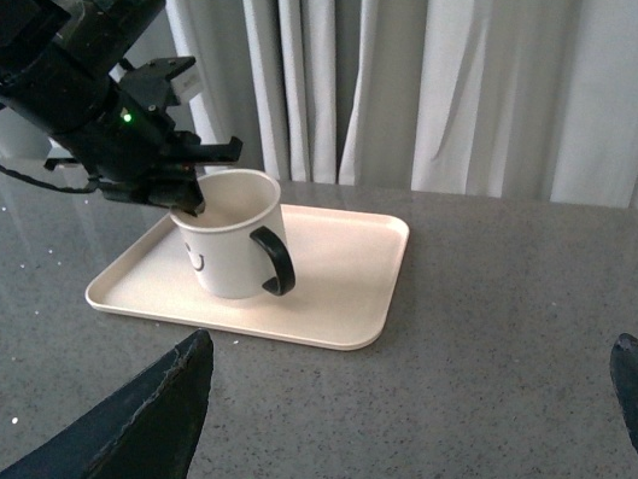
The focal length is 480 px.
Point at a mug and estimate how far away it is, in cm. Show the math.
Pixel: (234, 241)
Edges: (185, 244), (283, 227)
Size in the image = √((283 − 185)² + (244 − 227)²) = 99 px
Physical size ≈ 8.7 cm
Depth = focal length × physical size ÷ size in the image = 480 × 8.7 ÷ 99 = 42.2 cm
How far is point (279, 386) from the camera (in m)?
0.39
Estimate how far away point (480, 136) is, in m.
0.61
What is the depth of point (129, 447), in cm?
7.0
